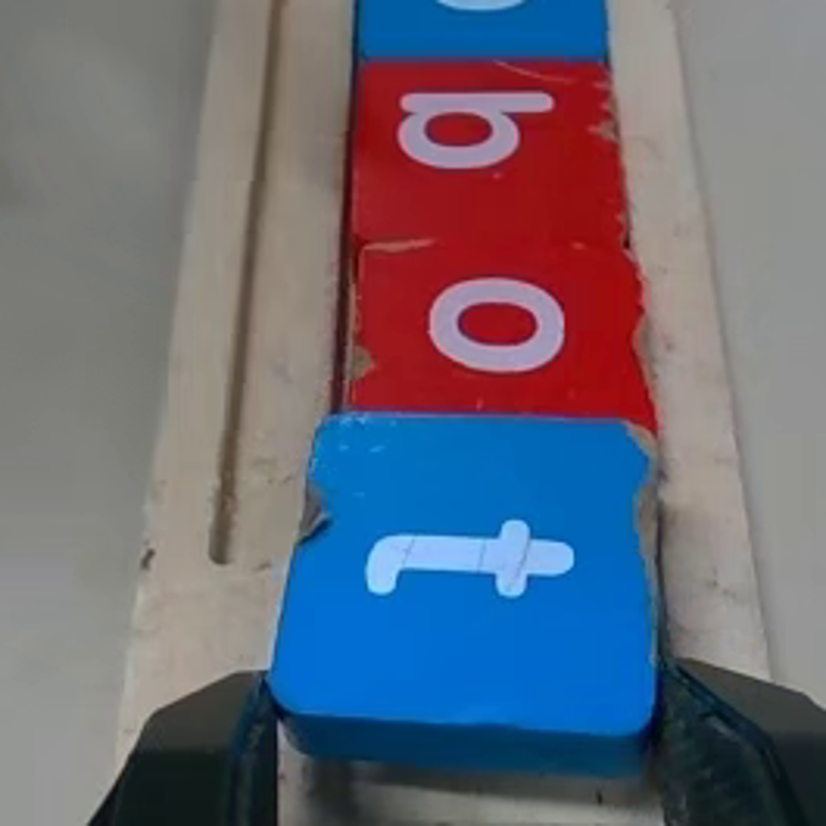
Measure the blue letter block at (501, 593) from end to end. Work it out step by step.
True size: about 2.8 cm
Endpoints: (289, 583), (653, 601)
Size in the image = sqrt((653 - 289)^2 + (601 - 583)^2) = 364 px
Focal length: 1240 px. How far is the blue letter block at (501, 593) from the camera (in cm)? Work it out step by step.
Distance = focal length * true size / size in the image = 1240 * 2.8 / 364 = 9.5 cm
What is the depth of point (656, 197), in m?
0.142
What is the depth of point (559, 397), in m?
0.120
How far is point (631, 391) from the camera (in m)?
0.120
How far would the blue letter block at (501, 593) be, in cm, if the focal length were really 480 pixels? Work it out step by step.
Distance = focal length * true size / size in the image = 480 * 2.8 / 364 = 3.7 cm
